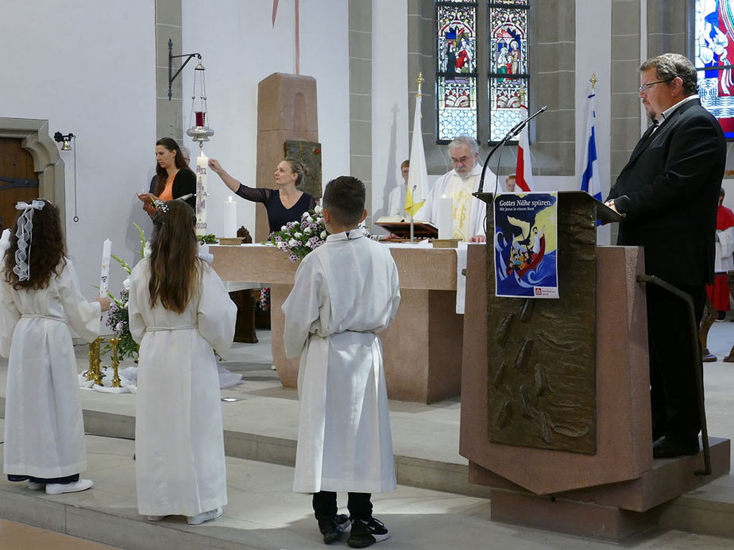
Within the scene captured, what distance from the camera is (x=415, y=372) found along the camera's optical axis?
6.39 meters

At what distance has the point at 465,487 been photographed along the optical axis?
470cm

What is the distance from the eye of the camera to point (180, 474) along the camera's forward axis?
4133 mm

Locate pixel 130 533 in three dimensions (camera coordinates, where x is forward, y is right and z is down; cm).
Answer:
(429, -101, 111)

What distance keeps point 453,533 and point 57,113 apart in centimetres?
679

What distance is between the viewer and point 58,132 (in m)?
9.26

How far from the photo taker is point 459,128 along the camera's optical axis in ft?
42.6

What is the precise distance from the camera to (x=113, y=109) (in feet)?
32.1

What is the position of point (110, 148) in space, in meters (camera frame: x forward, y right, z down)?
(9.79, -2.50, -1.23)

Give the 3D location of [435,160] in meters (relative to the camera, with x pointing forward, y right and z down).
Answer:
(12.55, 0.86, -1.43)

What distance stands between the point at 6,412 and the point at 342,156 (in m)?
7.65

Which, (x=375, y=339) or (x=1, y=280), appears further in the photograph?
(x=1, y=280)

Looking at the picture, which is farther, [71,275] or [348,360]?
[71,275]

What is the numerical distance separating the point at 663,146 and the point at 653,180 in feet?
0.47

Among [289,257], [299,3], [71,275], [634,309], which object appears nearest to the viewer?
[634,309]

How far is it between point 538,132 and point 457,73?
1292mm

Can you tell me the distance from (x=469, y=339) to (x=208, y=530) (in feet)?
4.33

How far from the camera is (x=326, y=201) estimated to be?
12.8ft

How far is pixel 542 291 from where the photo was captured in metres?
3.78

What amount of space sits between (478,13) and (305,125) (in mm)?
3364

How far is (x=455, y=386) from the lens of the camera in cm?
662

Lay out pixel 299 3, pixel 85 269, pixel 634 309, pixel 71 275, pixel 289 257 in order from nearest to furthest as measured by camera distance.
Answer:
1. pixel 634 309
2. pixel 71 275
3. pixel 289 257
4. pixel 85 269
5. pixel 299 3

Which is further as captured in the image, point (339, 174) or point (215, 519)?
point (339, 174)
